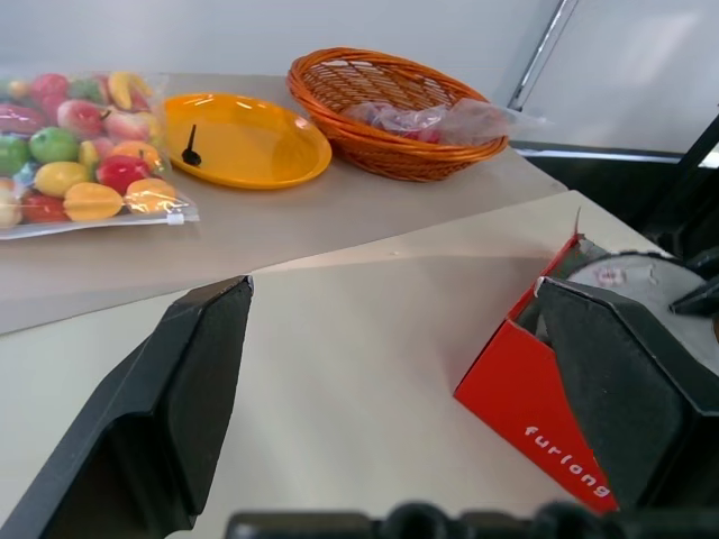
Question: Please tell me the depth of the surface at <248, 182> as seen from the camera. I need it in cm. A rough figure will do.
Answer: 40 centimeters.

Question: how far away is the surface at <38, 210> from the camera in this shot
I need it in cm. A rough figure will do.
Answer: 30 centimeters.

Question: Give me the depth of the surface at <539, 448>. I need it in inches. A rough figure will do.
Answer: 10 inches.

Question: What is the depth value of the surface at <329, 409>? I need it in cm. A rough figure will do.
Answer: 25 centimeters.

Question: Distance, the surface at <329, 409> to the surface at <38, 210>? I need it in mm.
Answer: 241 millimeters.

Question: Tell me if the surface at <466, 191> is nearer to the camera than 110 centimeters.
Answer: Yes.

